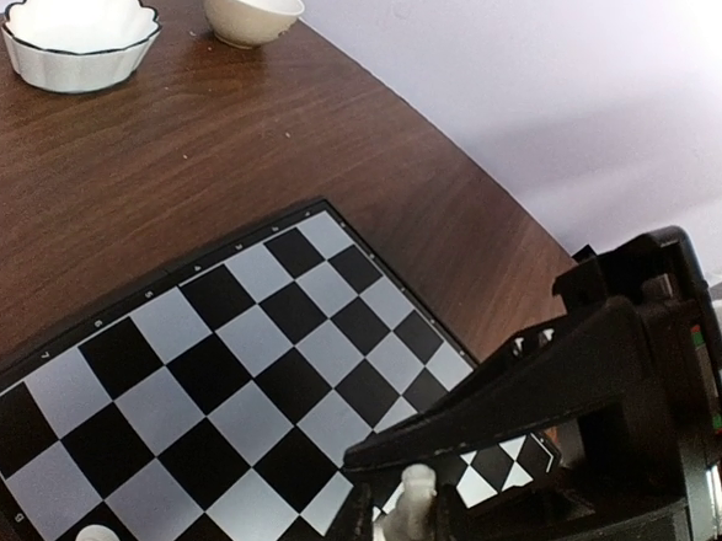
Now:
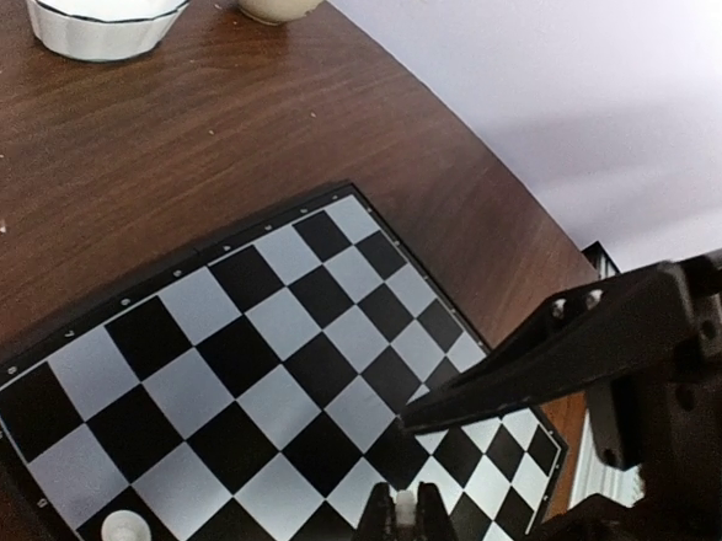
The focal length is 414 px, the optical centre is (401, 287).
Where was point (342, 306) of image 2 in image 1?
[315, 321]
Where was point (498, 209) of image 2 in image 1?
[481, 218]
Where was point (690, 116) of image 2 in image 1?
[672, 110]
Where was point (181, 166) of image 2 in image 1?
[155, 191]
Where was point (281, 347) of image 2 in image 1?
[252, 363]
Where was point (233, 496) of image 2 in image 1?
[204, 511]
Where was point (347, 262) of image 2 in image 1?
[320, 277]
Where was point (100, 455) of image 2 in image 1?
[74, 471]
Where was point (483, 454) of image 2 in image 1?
[469, 465]
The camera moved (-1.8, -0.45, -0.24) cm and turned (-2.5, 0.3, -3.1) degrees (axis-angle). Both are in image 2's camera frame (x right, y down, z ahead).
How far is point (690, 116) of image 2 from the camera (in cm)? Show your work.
Same point in image 1: (672, 110)
Lens distortion: too large to triangulate
Depth by eye: about 44.1 cm
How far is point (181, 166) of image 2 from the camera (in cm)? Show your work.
Same point in image 1: (155, 191)
Lens distortion: too large to triangulate
Depth by eye: about 23.4 cm
